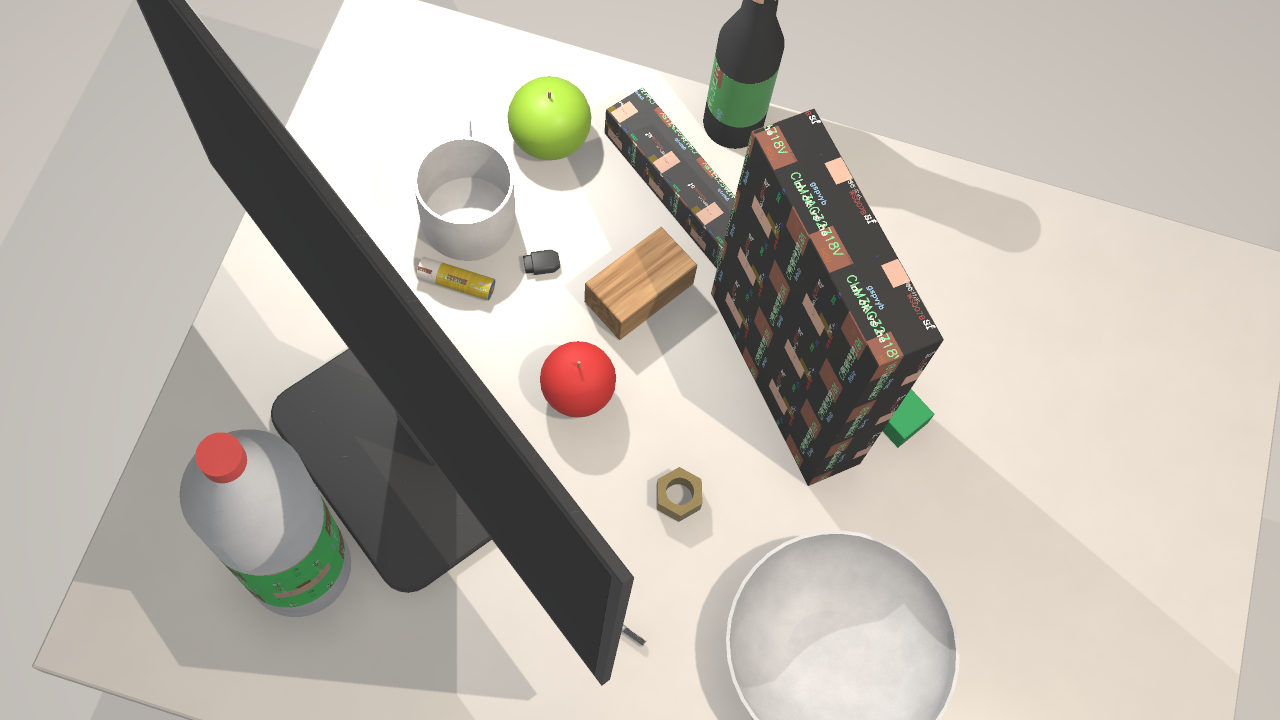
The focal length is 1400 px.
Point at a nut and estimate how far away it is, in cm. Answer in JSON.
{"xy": [685, 481], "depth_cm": 123.3}
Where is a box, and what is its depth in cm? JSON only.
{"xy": [672, 170], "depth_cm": 131.2}
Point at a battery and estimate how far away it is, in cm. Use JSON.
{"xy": [455, 278], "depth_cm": 128.5}
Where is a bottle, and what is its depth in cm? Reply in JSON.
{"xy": [266, 521], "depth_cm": 96.0}
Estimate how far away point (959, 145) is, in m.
2.199
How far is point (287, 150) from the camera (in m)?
0.829
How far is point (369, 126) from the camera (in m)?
1.362
